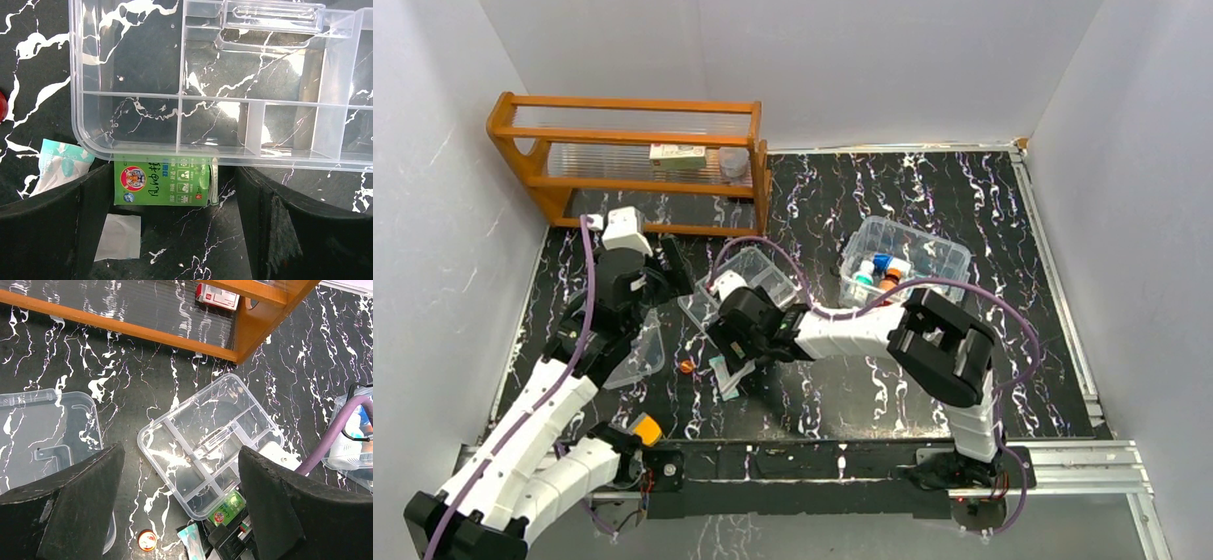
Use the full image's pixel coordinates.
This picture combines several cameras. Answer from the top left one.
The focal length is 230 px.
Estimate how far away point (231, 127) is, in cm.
14.9
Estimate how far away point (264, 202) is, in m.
0.096
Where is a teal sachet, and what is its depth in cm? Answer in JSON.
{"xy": [57, 169], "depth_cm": 14.3}
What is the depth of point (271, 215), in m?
0.089
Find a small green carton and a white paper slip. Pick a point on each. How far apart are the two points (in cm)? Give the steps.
Small green carton: pixel (160, 181), depth ~ 13.4 cm
White paper slip: pixel (118, 236), depth ~ 14.1 cm
Offset in the image plane ~ 4.5 cm
Depth offset = 14.1 - 13.4 = 0.7 cm
Total distance = sqrt(offset in the image plane**2 + depth offset**2) = sqrt(4.5**2 + 0.7**2) = 4.6 cm
